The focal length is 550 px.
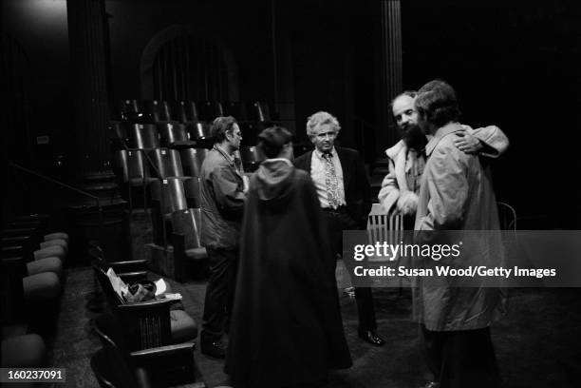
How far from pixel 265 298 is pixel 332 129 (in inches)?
49.5

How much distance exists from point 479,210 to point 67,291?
3386 millimetres

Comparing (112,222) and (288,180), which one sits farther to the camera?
(112,222)

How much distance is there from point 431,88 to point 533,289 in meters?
2.79

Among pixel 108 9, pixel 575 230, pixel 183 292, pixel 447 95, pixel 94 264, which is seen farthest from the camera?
pixel 108 9

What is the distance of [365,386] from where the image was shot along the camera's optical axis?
2623mm

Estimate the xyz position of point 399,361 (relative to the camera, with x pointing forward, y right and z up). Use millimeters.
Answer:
(2887, 569, -877)

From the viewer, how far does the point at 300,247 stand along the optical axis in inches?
81.6

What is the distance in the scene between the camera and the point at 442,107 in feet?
6.46

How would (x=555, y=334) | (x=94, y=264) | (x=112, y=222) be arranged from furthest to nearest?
(x=112, y=222)
(x=555, y=334)
(x=94, y=264)

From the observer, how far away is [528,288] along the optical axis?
4199 millimetres

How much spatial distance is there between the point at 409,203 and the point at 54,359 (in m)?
2.07

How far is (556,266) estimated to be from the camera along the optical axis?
482 cm

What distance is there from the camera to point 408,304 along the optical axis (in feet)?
12.8

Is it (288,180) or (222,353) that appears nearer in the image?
(288,180)

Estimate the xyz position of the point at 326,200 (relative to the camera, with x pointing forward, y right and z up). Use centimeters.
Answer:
(308, 20, -3)

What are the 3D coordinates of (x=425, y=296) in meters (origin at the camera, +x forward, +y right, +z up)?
(2.01, 0.49, -0.37)

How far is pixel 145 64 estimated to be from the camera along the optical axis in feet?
30.8

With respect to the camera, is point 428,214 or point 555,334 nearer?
point 428,214

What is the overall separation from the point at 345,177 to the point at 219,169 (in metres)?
0.71

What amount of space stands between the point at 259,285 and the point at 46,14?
25.3 feet

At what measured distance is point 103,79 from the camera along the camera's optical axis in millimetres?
5402

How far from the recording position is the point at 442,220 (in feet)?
6.15
